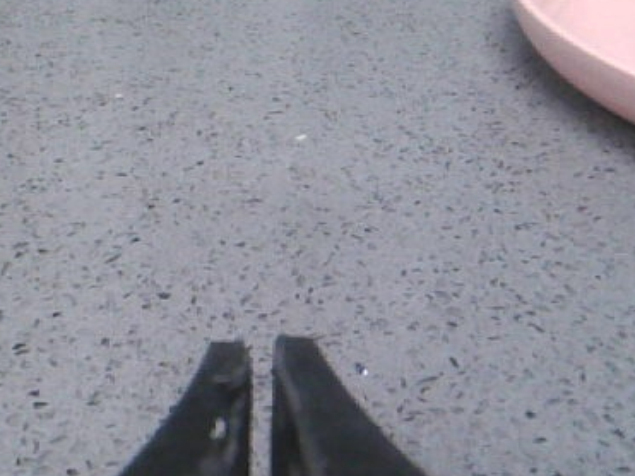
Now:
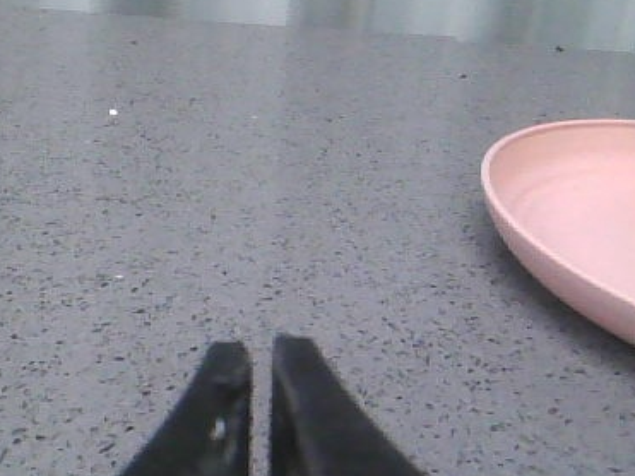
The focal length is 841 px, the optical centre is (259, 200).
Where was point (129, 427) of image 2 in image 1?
[134, 238]
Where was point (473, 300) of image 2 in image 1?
[496, 105]
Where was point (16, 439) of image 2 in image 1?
[17, 253]
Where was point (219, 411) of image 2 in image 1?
on the gripper
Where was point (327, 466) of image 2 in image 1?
on the gripper
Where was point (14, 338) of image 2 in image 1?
[10, 157]
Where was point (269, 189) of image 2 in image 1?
[276, 4]
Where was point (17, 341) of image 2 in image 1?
[14, 160]
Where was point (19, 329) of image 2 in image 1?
[15, 149]
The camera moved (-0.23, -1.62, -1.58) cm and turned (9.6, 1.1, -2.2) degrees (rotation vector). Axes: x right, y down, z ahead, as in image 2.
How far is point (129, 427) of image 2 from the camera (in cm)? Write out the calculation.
Match in image 1: (134, 238)
Lens distortion: small
With the camera's turn undone = (134, 238) rotated by (-9.6, -1.1, 2.2) degrees = (110, 377)
Shift in y = 377 - 427 = -50 px
Pixels from centre = 377 - 200 = 177 px
Depth = (focal length * move down - pixels from centre * move ahead) / shift = (841 * (-1.62) - 177 * (-1.58)) / (-50) = (-1362.42 - (-279.66)) / (-50) = -1082.76 / (-50) = 21.7 cm
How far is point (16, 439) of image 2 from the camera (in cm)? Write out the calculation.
Match in image 1: (17, 253)
Lens distortion: small
With the camera's turn undone = (17, 253) rotated by (-9.6, -1.1, 2.2) degrees = (-11, 388)
Shift in y = 388 - 439 = -51 px
Pixels from centre = 388 - 200 = 188 px
Depth = (focal length * move down - pixels from centre * move ahead) / shift = (841 * (-1.62) - 188 * (-1.58)) / (-51) = (-1362.42 - (-297.04)) / (-51) = -1065.38 / (-51) = 20.9 cm
